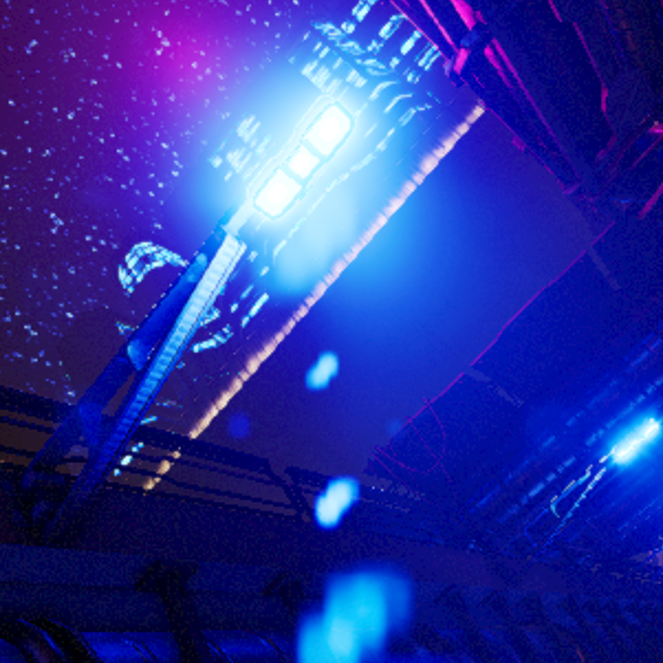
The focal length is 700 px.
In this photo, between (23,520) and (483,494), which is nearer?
(23,520)

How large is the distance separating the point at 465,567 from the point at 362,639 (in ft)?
10.4

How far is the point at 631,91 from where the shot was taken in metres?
11.4

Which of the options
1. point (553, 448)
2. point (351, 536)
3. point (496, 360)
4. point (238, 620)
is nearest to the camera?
point (238, 620)

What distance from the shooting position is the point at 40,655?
4132 mm

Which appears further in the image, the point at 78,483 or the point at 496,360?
the point at 496,360

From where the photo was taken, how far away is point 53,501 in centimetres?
467

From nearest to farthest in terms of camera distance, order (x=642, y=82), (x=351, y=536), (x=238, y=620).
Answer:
(x=238, y=620), (x=351, y=536), (x=642, y=82)

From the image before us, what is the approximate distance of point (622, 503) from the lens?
20.2 m

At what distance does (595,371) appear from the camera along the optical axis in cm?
2231

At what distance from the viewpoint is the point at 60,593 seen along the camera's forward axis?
4.97 metres

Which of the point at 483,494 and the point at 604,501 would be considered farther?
the point at 483,494

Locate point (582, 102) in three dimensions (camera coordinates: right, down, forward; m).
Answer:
(3.97, -3.49, 11.76)

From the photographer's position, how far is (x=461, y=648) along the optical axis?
27.4 feet

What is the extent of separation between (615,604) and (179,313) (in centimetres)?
1434

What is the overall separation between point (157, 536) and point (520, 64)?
25.8ft

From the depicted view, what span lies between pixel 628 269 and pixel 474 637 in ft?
47.4

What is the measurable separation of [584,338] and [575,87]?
11.4 meters

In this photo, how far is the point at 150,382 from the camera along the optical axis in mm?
4447

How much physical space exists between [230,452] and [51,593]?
3161 millimetres

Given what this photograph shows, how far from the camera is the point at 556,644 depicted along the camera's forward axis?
10.8m

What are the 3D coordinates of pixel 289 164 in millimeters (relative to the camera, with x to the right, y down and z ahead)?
(-239, -917, 4208)

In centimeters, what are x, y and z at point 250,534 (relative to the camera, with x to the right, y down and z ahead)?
(-76, 192, 636)
